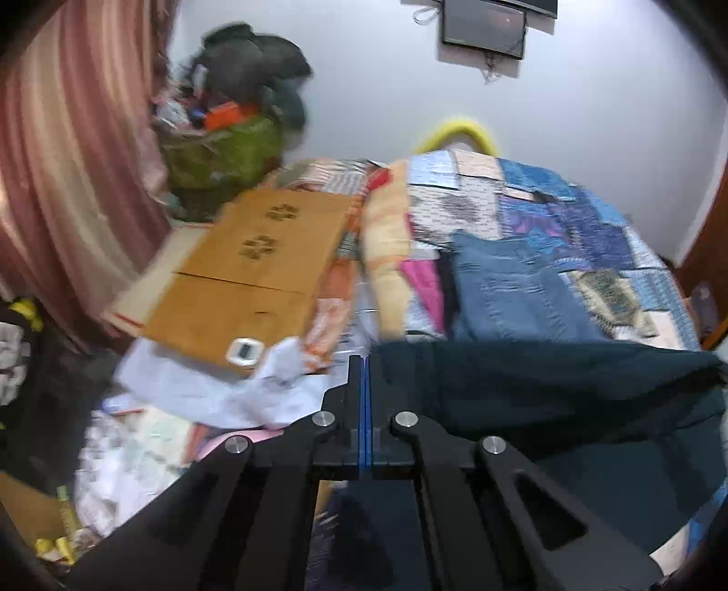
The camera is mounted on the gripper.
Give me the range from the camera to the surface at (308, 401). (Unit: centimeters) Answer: About 37.5cm from the camera.
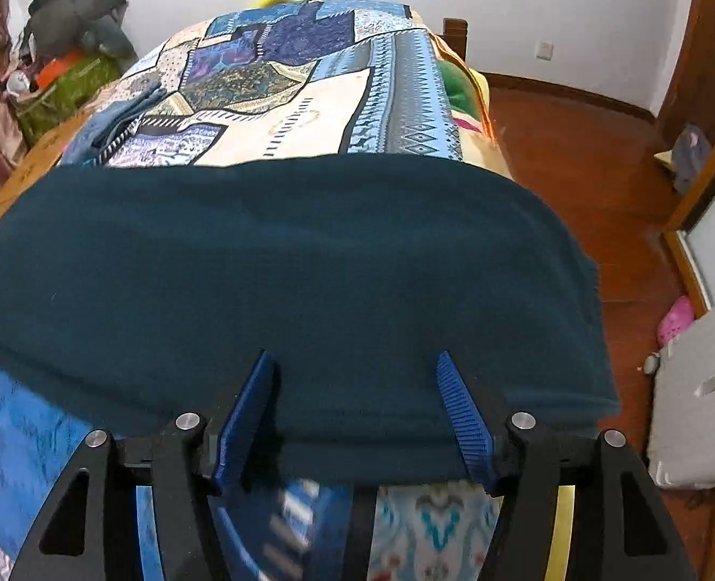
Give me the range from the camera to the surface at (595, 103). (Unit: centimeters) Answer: About 127.1cm from the camera.
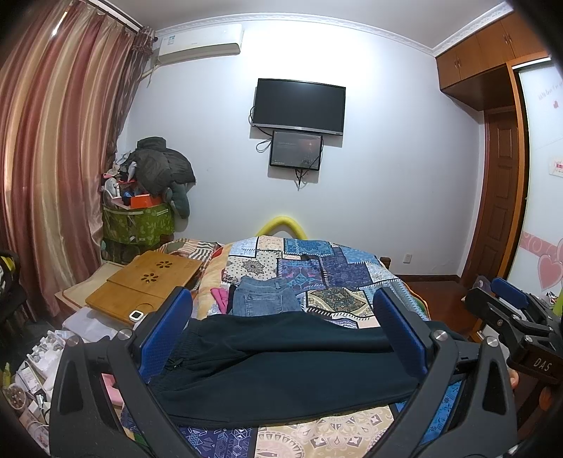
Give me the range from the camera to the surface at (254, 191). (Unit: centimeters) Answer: About 178.7cm from the camera.
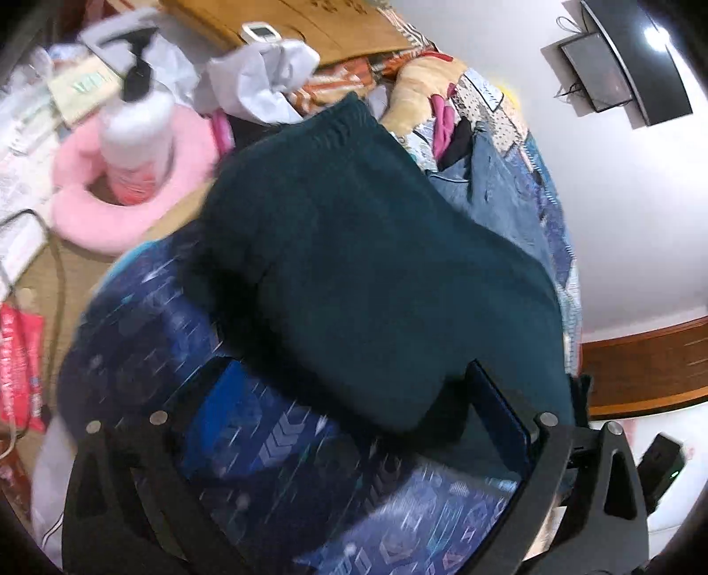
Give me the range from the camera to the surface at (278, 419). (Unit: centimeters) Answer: About 9.3cm from the camera.
